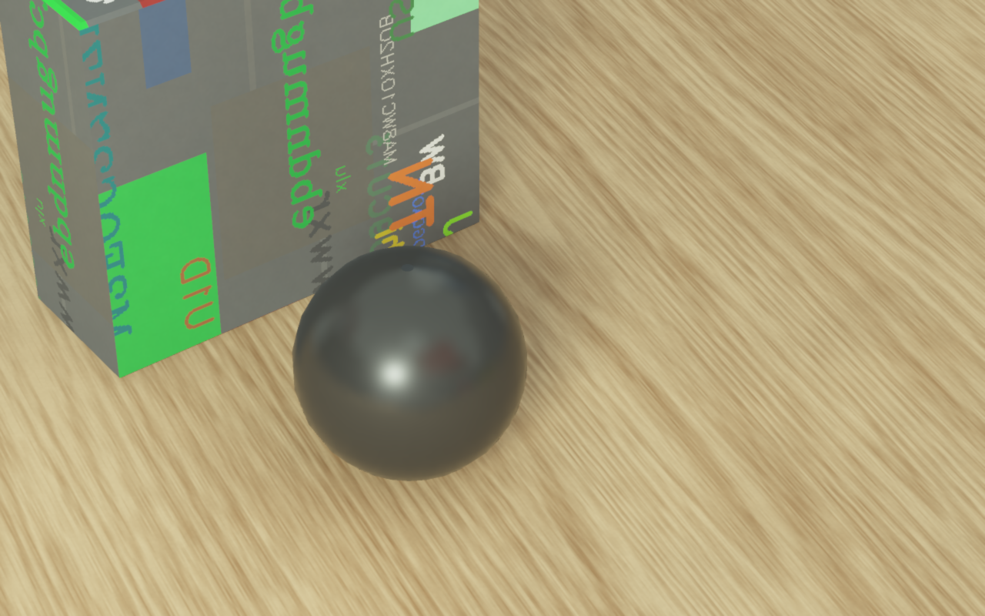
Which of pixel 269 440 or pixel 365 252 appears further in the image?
pixel 365 252

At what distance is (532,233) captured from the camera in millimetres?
486

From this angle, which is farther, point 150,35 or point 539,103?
point 539,103

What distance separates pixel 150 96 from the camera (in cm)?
42.1

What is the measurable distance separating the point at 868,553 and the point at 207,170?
0.433 ft

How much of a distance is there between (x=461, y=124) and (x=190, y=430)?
0.264ft

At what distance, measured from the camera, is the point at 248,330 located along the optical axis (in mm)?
461

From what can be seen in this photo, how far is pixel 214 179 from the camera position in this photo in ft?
1.441

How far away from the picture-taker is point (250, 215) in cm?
44.9

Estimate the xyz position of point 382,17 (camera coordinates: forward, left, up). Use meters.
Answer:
(0.445, 0.020, 0.052)

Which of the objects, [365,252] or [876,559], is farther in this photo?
[365,252]

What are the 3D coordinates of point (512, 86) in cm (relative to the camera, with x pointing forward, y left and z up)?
(52.9, -0.4, 4.7)

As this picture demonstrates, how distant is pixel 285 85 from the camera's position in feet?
1.438

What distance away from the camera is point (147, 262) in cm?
43.9

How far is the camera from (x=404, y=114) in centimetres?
46.0

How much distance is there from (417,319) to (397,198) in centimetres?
7.1

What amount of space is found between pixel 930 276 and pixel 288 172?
4.90 inches

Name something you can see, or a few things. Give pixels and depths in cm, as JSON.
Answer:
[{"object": "ball", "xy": [409, 363], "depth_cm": 40.2}]
